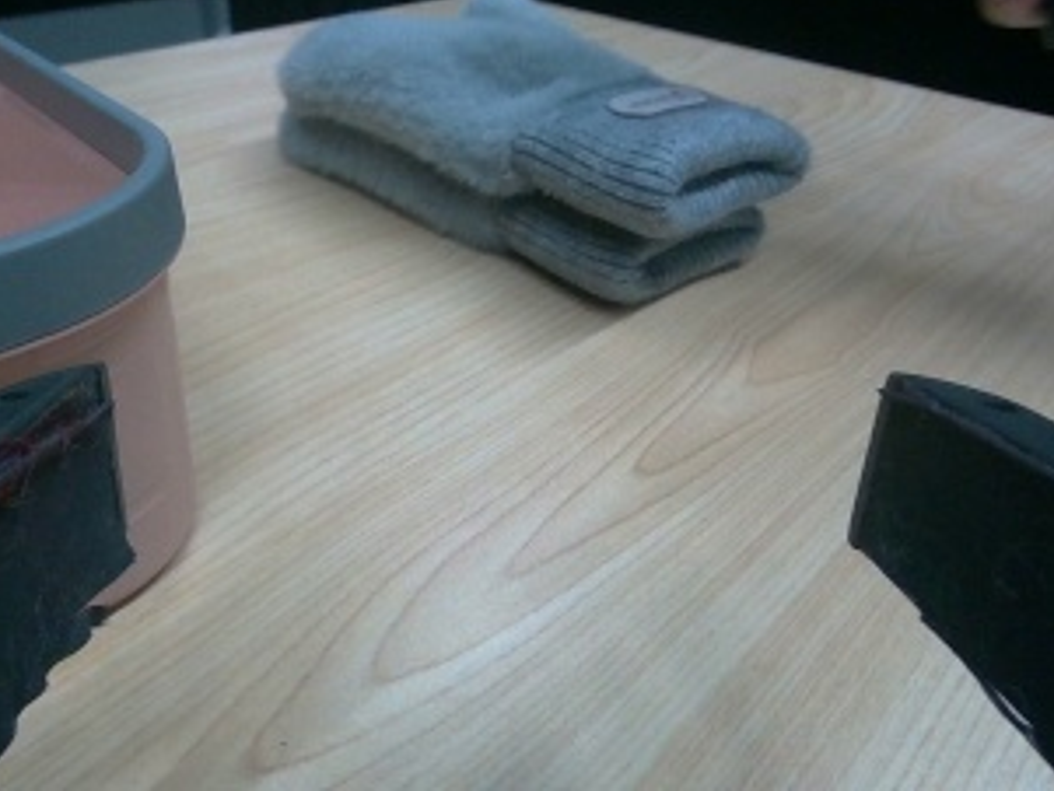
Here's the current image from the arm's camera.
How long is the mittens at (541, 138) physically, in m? Around 0.203 m.
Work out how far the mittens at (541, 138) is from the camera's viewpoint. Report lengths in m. Around 0.250 m.
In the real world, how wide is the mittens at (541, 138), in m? Around 0.093 m.
